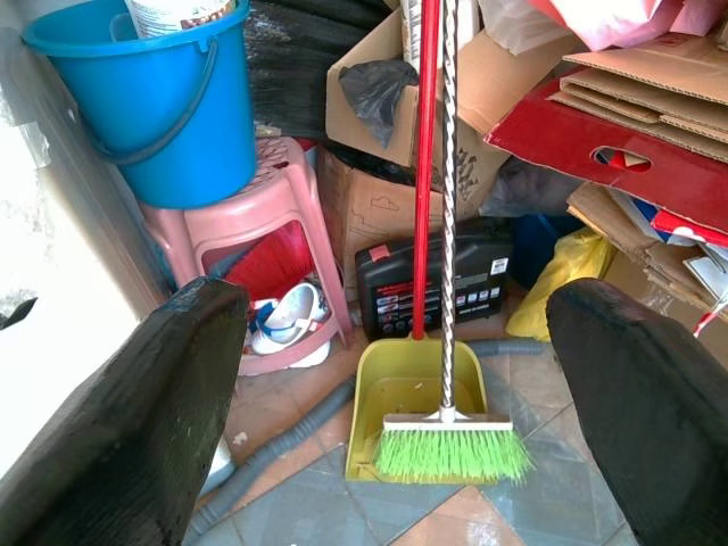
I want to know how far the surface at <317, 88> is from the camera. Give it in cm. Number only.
84.6

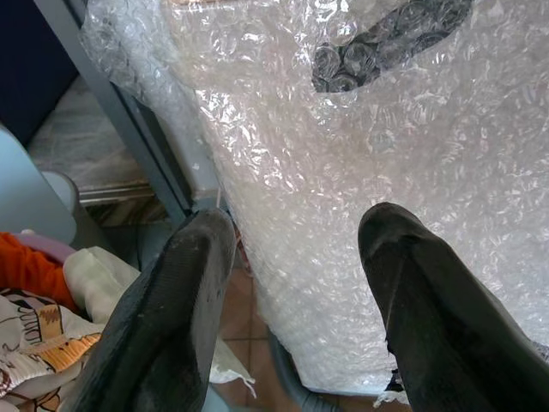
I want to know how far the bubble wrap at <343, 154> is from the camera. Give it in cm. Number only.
15.4

